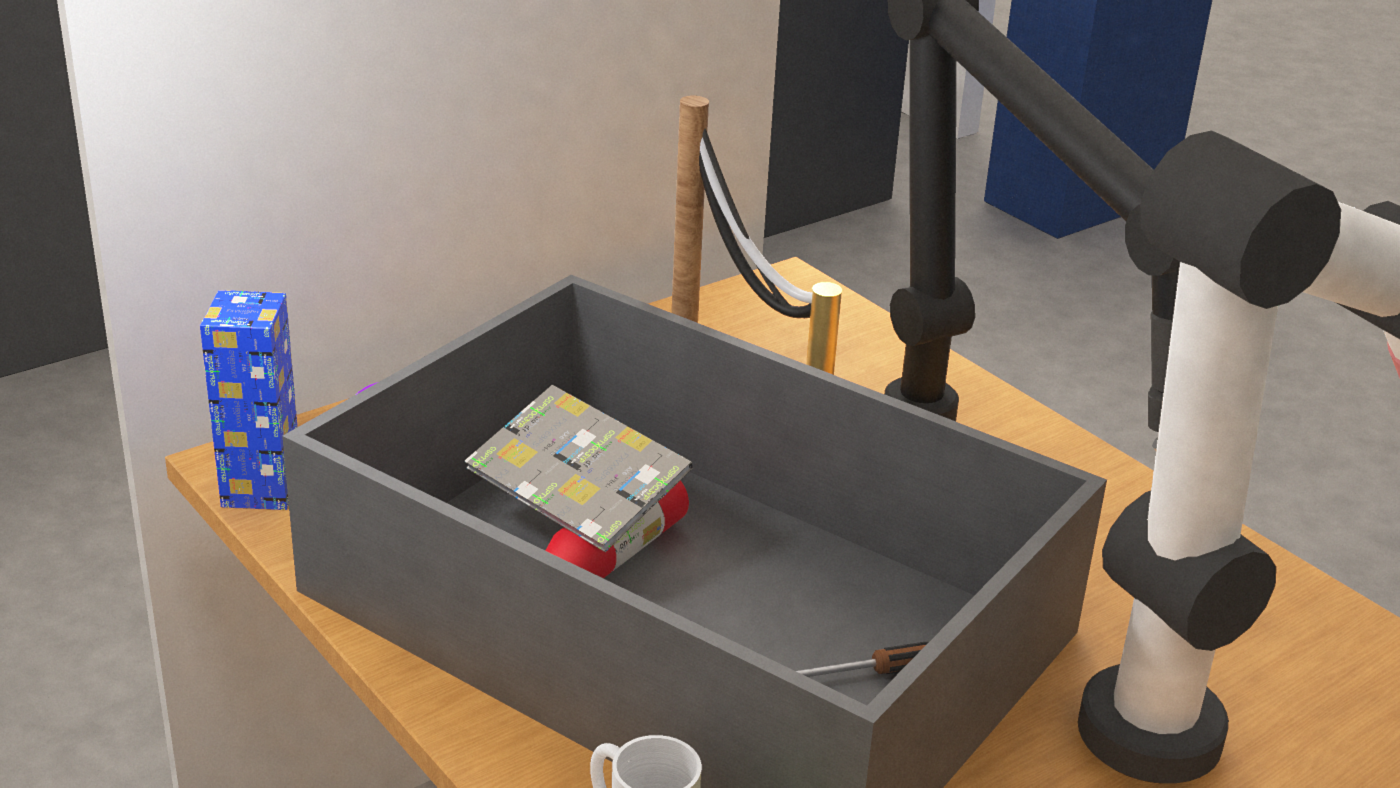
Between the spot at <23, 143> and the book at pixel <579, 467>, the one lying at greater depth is the spot at <23, 143>.
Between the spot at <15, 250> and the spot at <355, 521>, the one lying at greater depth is the spot at <15, 250>.
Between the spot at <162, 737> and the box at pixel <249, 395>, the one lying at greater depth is the spot at <162, 737>.
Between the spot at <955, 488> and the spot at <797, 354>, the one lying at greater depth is the spot at <797, 354>.
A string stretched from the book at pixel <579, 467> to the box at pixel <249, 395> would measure 0.32 m.
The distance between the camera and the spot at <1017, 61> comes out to 1.65 m.
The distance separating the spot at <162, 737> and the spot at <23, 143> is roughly 1.17 m.
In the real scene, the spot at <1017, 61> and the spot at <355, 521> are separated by 0.73 m, point to point.
